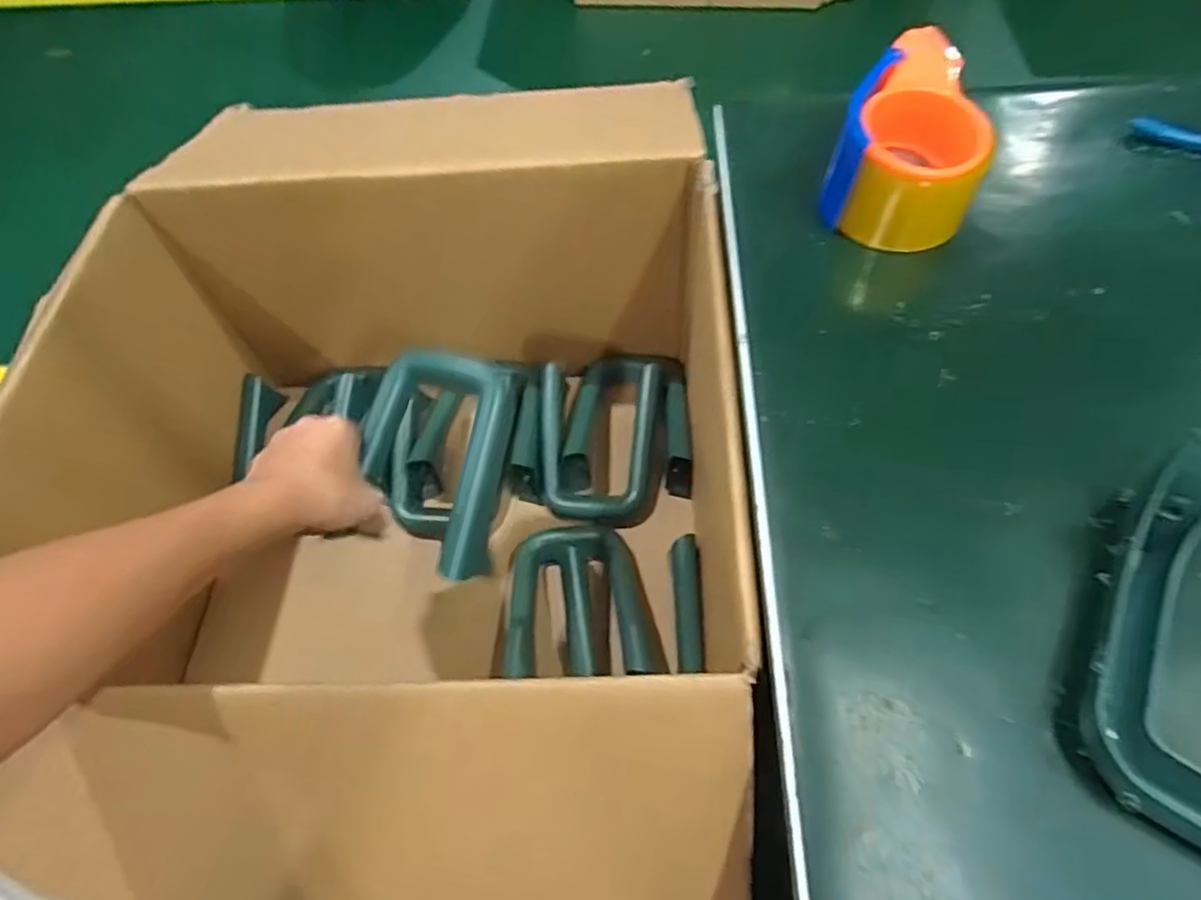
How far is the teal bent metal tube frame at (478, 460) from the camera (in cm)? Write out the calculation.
Endpoints: (478, 359), (442, 576)
Real size ~ 16.6 cm
Size in pixels = sqrt((478 - 442)**2 + (576 - 359)**2) = 220 px
Focal length ~ 670 px
Depth = focal length * real size / size in pixels = 670 * 16.6 / 220 = 50.6 cm
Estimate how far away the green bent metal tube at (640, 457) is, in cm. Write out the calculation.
Endpoints: (600, 363), (600, 524)
Real size ~ 16.1 cm
Size in pixels = 524 - 363 = 161 px
Depth = focal length * real size / size in pixels = 670 * 16.1 / 161 = 67.0 cm
